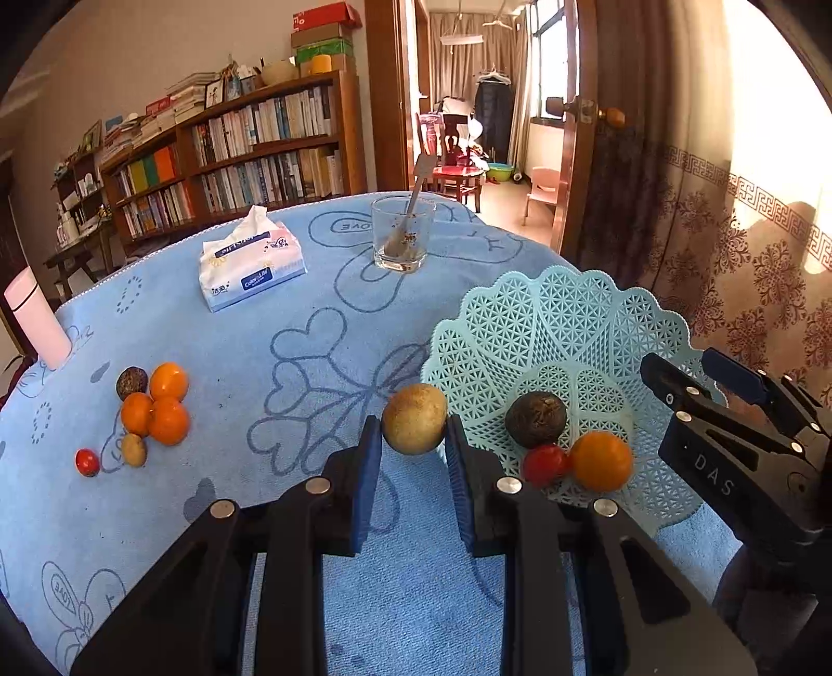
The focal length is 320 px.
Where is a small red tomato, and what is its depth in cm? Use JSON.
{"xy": [544, 464], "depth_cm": 16.8}
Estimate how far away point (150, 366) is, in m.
0.255
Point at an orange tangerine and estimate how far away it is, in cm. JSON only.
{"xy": [602, 460], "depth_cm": 15.3}
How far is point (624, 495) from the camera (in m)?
0.151
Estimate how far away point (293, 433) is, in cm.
21.2
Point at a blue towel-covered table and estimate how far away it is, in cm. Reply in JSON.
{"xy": [260, 333], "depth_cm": 28.6}
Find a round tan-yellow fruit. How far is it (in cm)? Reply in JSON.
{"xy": [415, 425], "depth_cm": 11.1}
